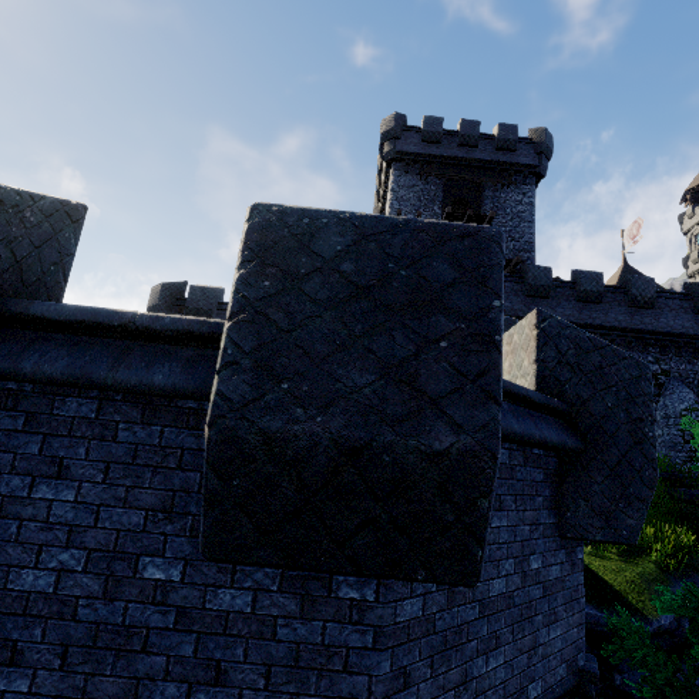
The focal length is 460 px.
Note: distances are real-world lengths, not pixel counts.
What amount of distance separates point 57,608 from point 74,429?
0.98m

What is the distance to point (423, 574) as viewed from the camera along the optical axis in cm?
218

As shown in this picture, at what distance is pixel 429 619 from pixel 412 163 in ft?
104

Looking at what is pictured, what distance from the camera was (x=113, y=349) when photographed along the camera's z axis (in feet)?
9.40

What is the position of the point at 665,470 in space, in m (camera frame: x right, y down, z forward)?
(13.62, 5.17, 19.16)

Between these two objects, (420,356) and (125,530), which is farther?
(125,530)

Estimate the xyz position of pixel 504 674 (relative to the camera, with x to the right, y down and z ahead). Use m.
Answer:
(1.17, 2.42, 3.40)

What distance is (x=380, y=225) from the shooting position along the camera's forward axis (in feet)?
7.69

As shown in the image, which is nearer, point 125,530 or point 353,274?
point 353,274

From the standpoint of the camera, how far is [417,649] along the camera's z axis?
274cm

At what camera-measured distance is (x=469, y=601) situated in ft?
10.4

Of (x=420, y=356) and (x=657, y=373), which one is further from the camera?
(x=657, y=373)

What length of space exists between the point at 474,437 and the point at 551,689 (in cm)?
331

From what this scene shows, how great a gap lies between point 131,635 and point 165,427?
112cm

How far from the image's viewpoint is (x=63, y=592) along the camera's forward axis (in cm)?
261

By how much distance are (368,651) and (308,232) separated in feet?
7.54

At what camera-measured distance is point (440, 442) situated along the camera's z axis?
2.09 metres

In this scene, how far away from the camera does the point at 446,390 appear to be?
214cm

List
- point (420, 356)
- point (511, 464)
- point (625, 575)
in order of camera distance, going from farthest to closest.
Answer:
point (625, 575) > point (511, 464) > point (420, 356)

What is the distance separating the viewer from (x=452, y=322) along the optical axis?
7.29ft

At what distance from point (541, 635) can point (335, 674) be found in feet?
7.50

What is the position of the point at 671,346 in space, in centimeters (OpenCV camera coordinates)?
(1872, -20, 2577)

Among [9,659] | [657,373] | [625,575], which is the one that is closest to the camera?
[9,659]
